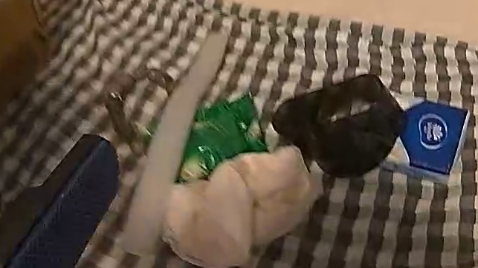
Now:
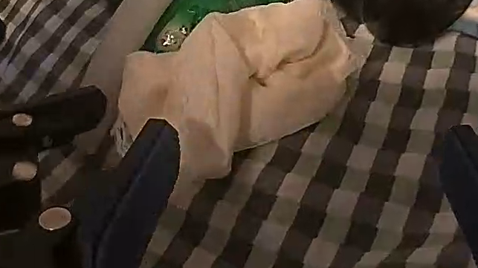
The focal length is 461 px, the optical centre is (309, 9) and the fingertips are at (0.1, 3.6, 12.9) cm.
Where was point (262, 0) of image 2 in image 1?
[245, 143]
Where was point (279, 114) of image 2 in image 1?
[272, 226]
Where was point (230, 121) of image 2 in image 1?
[246, 233]
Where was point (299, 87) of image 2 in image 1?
[282, 208]
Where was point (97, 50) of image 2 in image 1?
[138, 183]
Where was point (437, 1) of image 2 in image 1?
[367, 150]
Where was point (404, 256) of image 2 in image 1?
out of view
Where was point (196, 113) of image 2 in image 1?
[225, 229]
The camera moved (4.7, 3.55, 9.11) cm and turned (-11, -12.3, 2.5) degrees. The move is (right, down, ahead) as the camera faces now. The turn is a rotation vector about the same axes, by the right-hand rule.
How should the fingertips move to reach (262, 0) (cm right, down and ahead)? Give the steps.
Match in image 1: (245, 143)
Lens distortion: small
Corrected for the turn = (245, 143) rotated by (11, 12.3, -2.5) degrees = (349, 51)
Shift in x = 349 − 262 = 87 px
Pixels from centre = 349 − 309 = 40 px
Depth = (focal length × move right − pixels from centre × move ahead) ÷ shift = (461 × 4.7 − 40 × 9.11) ÷ 87 = (2166.7 − 364.4) ÷ 87 = 1802.3 ÷ 87 = 20.7 cm
Right of the camera = (x − centre x) × depth ÷ focal length = (262 − 309) × 20.7 ÷ 461 = -2.1 cm
Down from the camera = (y − centre y) × depth ÷ focal length = (0 − 9) × 20.7 ÷ 461 = -0.4 cm
From the fingertips = (right, down, depth) − fingertips = (-2.1, -0.4, 20.7) − (0.1, 3.6, 12.9) = (-2.2, -4.0, 7.8) cm
Between the fingers? no
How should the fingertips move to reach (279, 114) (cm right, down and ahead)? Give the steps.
Match in image 1: (272, 226)
Lens distortion: large, but it has little effect on this depth
Corrected for the turn = (272, 226) rotated by (11, 12.3, -2.5) degrees = (378, 126)
Shift in x = 378 − 279 = 99 px
Pixels from centre = 378 − 309 = 69 px
Depth = (focal length × move right − pixels from centre × move ahead) ÷ shift = (461 × 4.7 − 69 × 9.11) ÷ 99 = (2166.7 − 628.59) ÷ 99 = 1538.11 ÷ 99 = 15.5 cm
Right of the camera = (x − centre x) × depth ÷ focal length = (279 − 309) × 15.5 ÷ 461 = -1.0 cm
Down from the camera = (y − centre y) × depth ÷ focal length = (114 − 9) × 15.5 ÷ 461 = 3.5 cm
From the fingertips = (right, down, depth) − fingertips = (-1.0, 3.5, 15.5) − (0.1, 3.6, 12.9) = (-1.1, -0.1, 2.6) cm
Between the fingers? no
